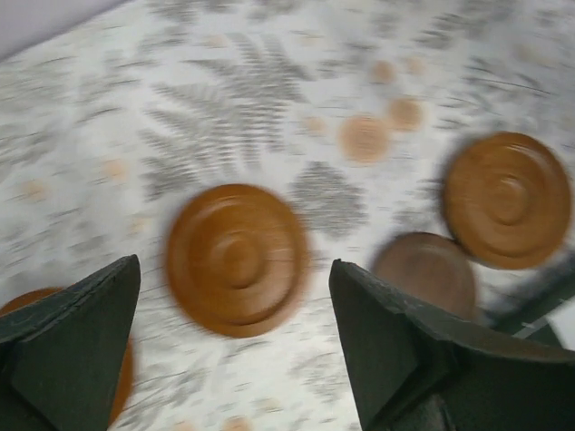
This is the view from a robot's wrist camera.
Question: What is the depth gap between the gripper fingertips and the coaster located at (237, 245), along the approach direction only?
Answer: about 3.4 in

